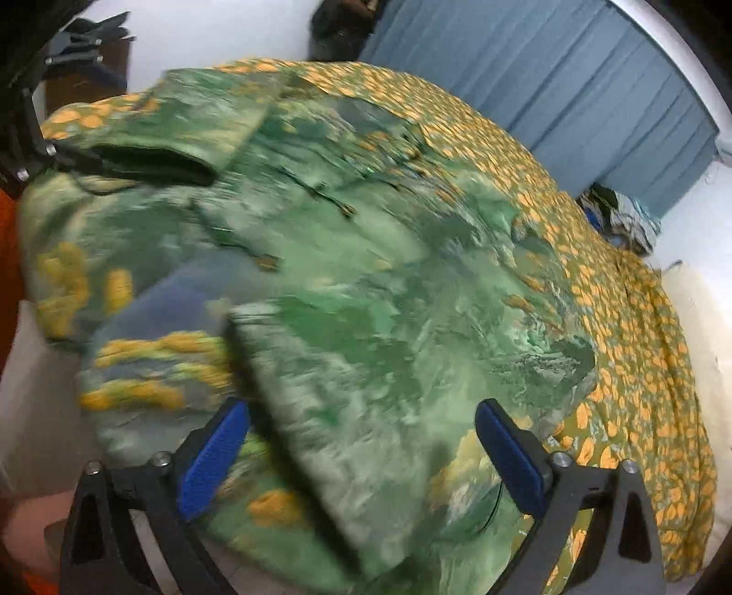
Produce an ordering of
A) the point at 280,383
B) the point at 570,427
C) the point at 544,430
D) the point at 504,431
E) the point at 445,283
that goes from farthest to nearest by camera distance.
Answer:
the point at 570,427 > the point at 445,283 > the point at 544,430 > the point at 280,383 > the point at 504,431

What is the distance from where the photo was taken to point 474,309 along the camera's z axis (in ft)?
0.607

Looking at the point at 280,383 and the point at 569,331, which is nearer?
the point at 280,383

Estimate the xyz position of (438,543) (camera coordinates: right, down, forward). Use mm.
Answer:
(42, 120, 110)

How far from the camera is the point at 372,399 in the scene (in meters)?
0.121

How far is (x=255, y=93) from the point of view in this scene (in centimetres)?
25.3

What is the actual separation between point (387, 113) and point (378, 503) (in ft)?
1.813

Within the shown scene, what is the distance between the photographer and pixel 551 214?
2.336ft

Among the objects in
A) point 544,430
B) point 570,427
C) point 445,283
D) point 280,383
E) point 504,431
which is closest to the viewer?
point 504,431

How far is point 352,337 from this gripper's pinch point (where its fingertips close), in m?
0.027

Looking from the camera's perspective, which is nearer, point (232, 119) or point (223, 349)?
point (223, 349)

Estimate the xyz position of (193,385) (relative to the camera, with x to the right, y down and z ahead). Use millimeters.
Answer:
(-73, 30, 106)

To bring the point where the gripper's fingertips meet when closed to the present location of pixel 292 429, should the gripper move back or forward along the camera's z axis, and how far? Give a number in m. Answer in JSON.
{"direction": "back", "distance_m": 0.030}

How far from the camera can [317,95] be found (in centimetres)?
36.7

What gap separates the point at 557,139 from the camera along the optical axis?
1431mm

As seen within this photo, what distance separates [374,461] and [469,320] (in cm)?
11.2

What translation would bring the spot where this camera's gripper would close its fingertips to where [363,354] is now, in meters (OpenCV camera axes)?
(0.001, -0.019, 0.002)

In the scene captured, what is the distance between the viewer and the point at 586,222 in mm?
1095

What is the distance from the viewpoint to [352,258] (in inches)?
7.33

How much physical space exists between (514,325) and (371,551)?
0.175 metres

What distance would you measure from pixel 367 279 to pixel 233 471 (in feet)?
0.398

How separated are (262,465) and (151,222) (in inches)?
5.87

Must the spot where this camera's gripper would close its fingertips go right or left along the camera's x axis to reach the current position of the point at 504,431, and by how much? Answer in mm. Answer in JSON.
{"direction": "right", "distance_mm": 50}

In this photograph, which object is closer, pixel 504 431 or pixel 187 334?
pixel 504 431

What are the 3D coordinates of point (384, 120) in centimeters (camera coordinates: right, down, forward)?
(4.4, -34.2, 40.4)

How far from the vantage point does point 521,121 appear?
1.516 metres

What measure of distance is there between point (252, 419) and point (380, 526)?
71 millimetres
